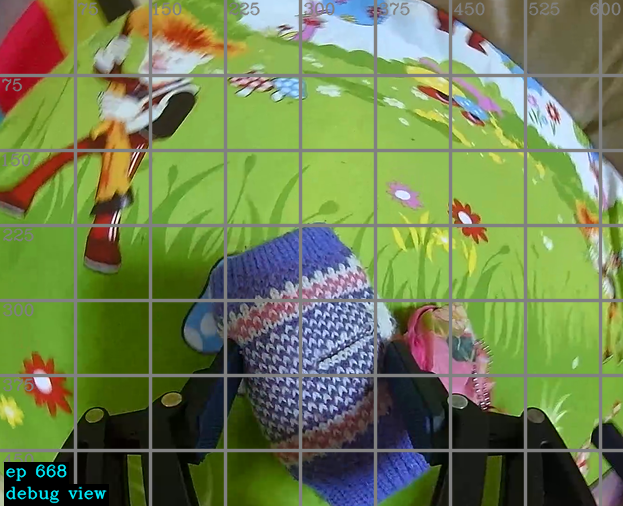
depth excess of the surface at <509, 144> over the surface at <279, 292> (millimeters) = 171
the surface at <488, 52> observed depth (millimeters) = 311
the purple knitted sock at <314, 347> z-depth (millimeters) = 100
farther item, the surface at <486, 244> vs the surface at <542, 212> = surface at <542, 212>
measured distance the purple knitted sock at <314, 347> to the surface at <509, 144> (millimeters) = 350
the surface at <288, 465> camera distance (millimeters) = 93
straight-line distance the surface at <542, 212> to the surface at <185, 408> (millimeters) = 352
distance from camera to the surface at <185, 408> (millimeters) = 67
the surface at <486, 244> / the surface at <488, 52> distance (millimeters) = 378
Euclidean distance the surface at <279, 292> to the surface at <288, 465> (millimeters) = 73
